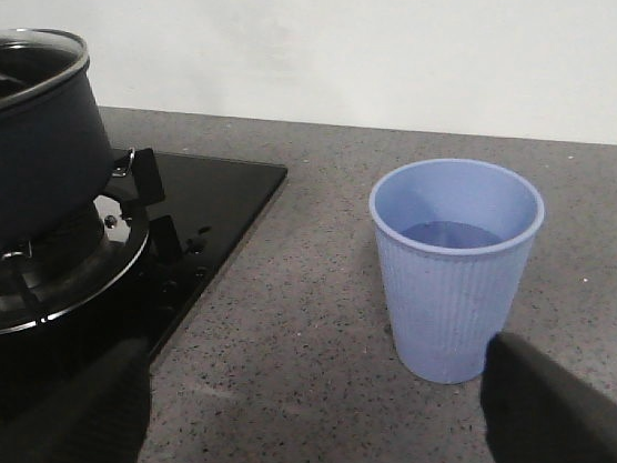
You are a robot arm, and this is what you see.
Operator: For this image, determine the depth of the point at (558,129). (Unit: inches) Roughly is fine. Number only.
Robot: 20
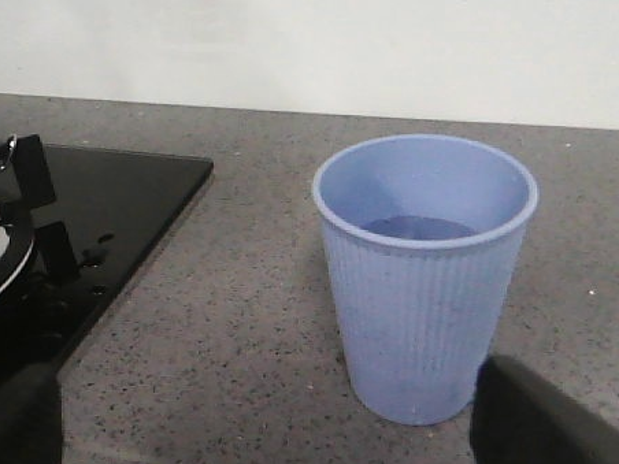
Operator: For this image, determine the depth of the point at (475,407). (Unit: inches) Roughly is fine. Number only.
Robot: 5
